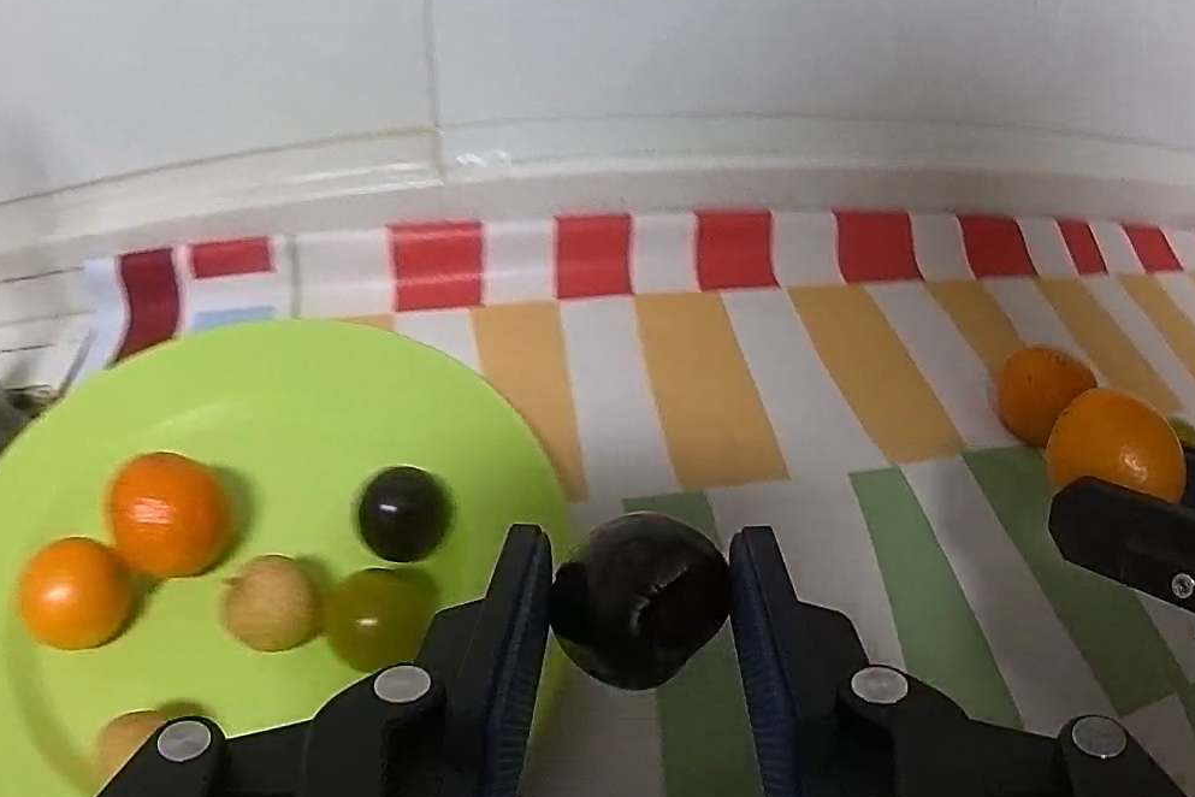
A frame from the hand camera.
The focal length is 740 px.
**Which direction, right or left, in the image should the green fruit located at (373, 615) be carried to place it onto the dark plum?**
right

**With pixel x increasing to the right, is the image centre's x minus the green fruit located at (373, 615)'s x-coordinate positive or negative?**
positive

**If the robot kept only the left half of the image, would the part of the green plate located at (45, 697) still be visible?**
yes

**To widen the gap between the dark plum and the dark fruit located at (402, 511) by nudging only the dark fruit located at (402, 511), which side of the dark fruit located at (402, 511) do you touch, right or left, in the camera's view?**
right

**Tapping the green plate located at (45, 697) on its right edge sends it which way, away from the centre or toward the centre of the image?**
away from the centre

